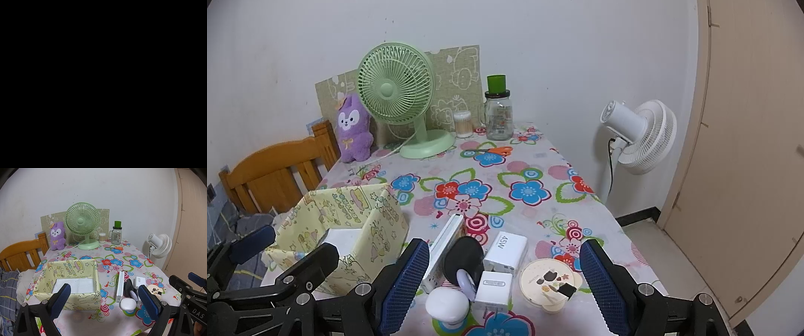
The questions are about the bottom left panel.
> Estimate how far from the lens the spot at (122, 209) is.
Approx. 68.8 centimeters
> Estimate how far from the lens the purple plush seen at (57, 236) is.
Approx. 56.1 centimeters
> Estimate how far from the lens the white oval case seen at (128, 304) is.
Approx. 21.9 centimeters
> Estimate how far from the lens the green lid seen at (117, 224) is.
Approx. 61.0 centimeters
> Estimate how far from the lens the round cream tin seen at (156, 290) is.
Approx. 27.0 centimeters
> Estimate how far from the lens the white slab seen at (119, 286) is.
Approx. 26.2 centimeters
